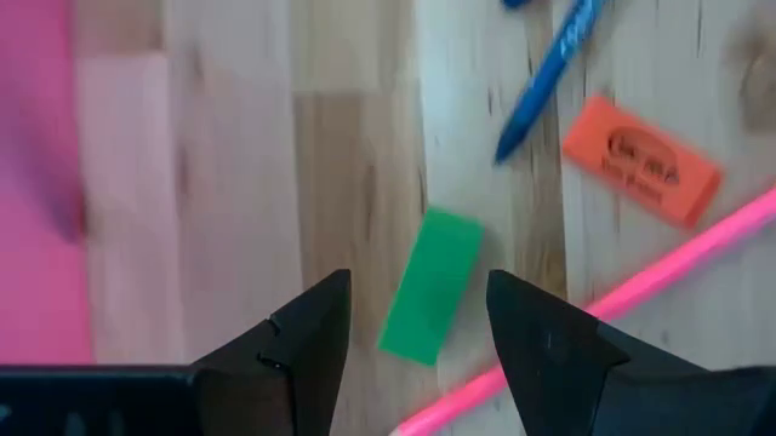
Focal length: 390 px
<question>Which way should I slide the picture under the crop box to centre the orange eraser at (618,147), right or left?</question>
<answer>Left.</answer>
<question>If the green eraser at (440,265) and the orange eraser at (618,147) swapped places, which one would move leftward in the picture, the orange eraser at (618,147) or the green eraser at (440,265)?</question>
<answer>The orange eraser.</answer>
